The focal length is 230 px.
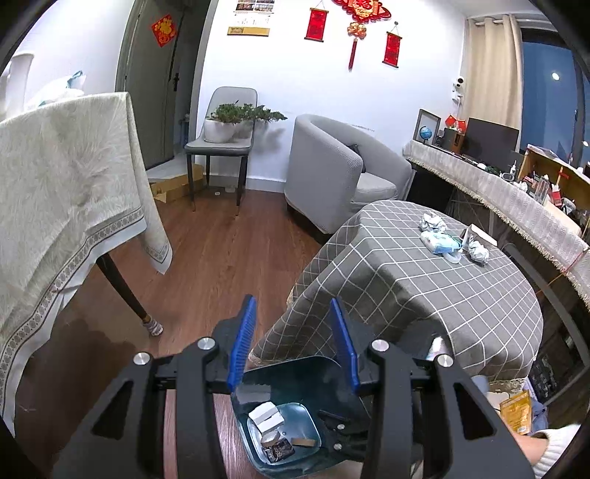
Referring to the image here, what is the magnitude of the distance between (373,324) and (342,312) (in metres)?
0.250

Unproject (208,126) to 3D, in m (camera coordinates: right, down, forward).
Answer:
(-0.519, -0.716, 1.179)

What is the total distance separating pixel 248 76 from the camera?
1295 mm

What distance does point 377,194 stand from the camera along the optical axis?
1.199 m

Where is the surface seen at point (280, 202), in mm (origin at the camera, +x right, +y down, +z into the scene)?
(-97, -305, 1644)

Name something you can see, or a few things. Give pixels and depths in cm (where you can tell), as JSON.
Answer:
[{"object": "cream cloth", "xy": [55, 184]}, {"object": "small box", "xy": [476, 232], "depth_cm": 34.0}, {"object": "cluttered desk", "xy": [516, 195]}, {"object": "grey armchair", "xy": [332, 173], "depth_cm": 104.4}, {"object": "wipes packet", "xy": [441, 243], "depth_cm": 33.1}, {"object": "potted plant", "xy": [220, 130], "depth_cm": 119.5}]

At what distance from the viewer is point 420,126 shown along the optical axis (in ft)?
4.945

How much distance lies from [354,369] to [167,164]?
2635 mm

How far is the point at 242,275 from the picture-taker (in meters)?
0.964

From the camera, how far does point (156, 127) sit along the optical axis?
186.5cm

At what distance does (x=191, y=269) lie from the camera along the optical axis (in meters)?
0.932

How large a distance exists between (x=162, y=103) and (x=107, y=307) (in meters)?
2.192

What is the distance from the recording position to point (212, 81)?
1.284 m

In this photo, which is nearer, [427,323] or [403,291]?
[427,323]

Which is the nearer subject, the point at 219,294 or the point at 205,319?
the point at 205,319

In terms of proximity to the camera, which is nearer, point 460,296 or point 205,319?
point 460,296

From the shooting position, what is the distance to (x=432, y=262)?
31.6cm

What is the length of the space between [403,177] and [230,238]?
1.145m
